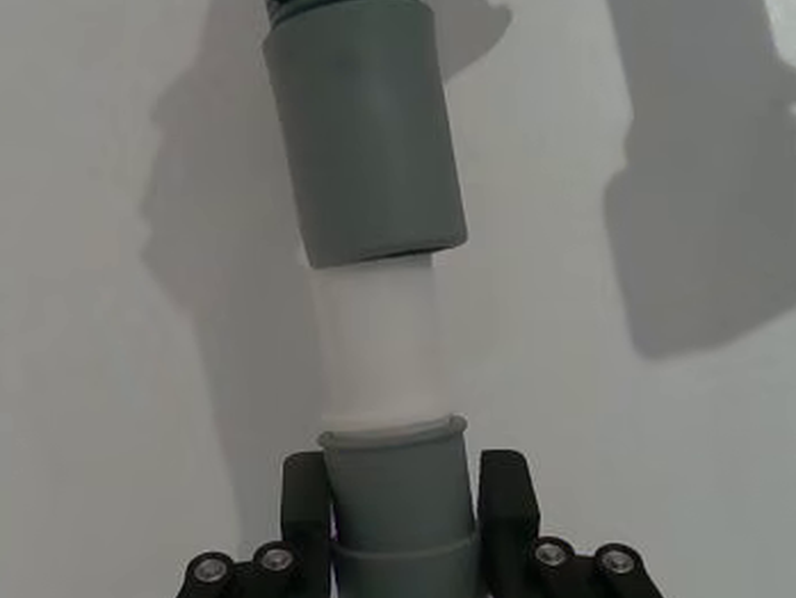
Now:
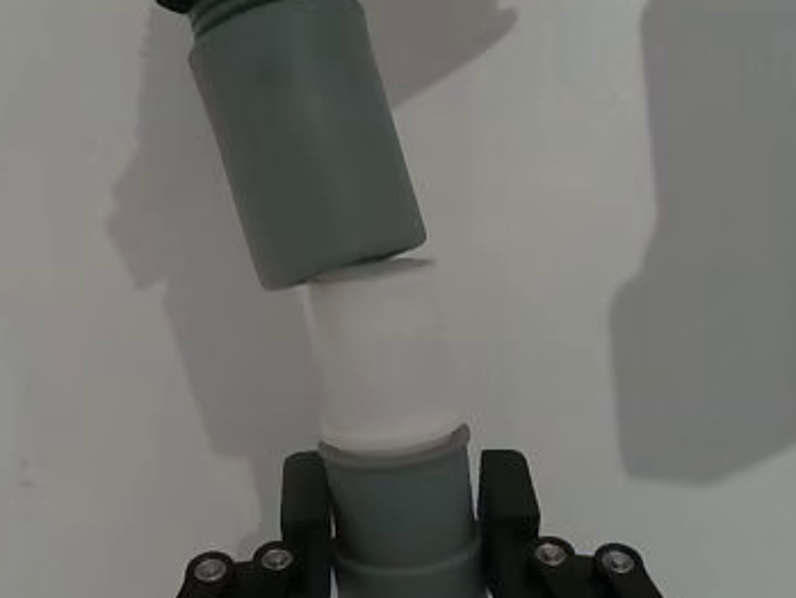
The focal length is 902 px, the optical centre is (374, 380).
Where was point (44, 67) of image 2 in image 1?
[11, 68]
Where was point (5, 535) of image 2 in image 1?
out of view
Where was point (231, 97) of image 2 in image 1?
moved
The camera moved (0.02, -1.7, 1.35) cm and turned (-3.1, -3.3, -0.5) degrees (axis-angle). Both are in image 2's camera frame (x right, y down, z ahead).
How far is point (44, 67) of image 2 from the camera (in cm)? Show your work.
In image 1: (11, 68)
Lens distortion: small
With the camera's turn undone = (11, 68) rotated by (3.1, 3.3, 0.5) degrees = (66, 17)
Shift in y = 17 - 67 = -50 px
Pixels from centre = 17 - 380 = -363 px
Depth = (focal length × move down - pixels from centre × move ahead) / shift = (902 × (-1.7) - (-363) × 1.35) / (-50) = (-1533.4 - (-490.05)) / (-50) = -1043.35 / (-50) = 20.9 cm
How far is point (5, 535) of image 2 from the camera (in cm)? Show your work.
In image 1: out of view, so can't triangulate
Estimated depth ≈ 22.3 cm
